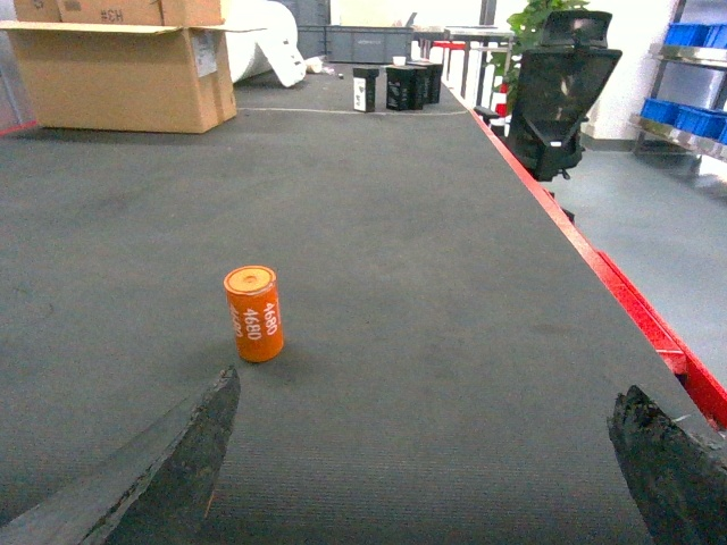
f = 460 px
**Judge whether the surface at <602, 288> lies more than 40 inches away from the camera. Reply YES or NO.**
NO

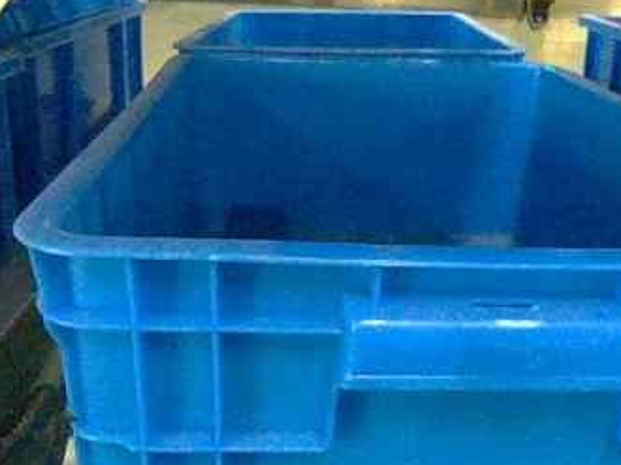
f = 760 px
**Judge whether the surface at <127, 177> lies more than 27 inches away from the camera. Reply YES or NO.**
NO

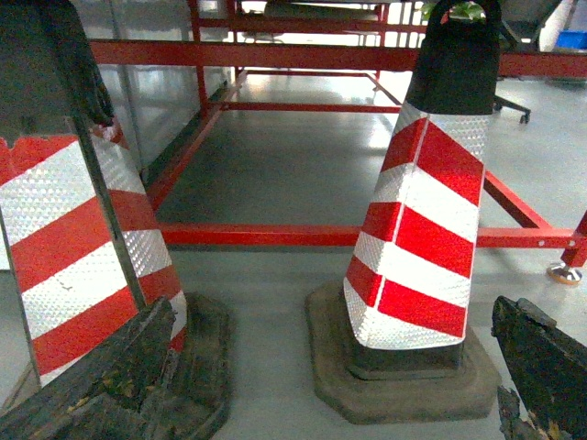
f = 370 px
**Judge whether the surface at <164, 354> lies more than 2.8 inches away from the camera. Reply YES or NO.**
YES

